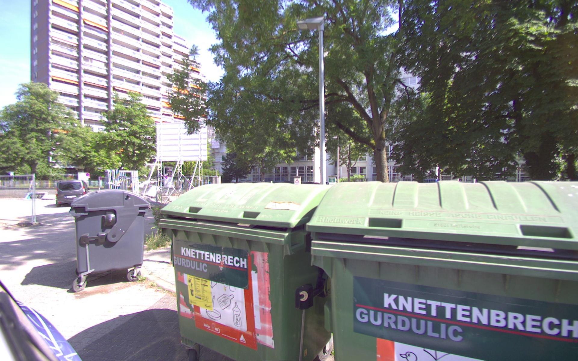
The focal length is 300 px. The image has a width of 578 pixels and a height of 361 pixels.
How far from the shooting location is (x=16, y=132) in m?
32.6

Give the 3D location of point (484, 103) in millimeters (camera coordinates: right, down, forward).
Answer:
(9193, -3380, 13812)

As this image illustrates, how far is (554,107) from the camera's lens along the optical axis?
410 inches

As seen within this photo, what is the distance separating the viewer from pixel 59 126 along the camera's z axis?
118 ft

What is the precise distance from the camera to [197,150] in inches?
1077

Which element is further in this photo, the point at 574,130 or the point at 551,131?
the point at 551,131

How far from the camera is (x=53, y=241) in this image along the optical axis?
27.3 ft

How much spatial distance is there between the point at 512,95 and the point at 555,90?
1.37 m

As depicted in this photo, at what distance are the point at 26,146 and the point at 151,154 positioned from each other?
15.1 meters

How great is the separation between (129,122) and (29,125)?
40.1ft

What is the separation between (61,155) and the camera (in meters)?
33.8

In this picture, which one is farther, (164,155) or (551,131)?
(164,155)

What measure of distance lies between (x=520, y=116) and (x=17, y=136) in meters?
44.8

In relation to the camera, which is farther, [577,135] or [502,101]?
[502,101]

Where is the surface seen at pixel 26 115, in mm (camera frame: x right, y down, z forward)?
(-30454, -7367, 35481)

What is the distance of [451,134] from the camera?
14604 millimetres

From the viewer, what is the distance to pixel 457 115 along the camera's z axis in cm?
1516

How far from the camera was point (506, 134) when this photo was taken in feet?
43.3

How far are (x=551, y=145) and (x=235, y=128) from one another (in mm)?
13329

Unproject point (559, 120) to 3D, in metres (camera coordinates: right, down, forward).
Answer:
(9.75, -2.04, 10.66)

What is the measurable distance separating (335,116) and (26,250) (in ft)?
42.3

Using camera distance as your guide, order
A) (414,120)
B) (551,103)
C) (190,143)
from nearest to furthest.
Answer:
(551,103) → (414,120) → (190,143)

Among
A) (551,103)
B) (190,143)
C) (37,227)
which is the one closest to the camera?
(551,103)
